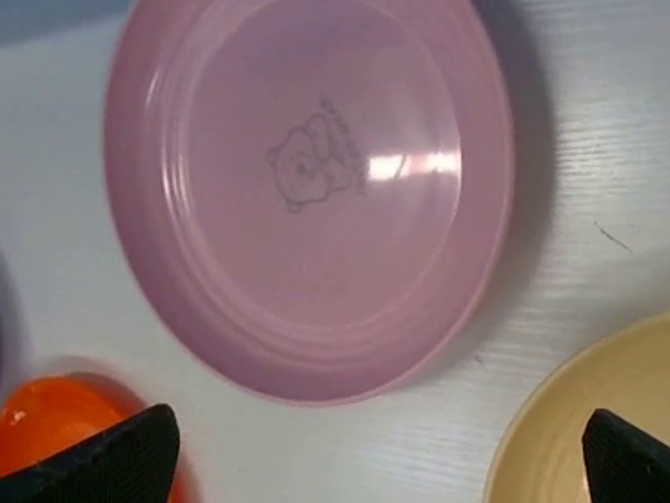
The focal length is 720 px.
The separation between the fingertips and the orange plate seen at (49, 416) measures 33.3 cm.
Measured against the claw, the pink plate seen at (307, 117) lies left.
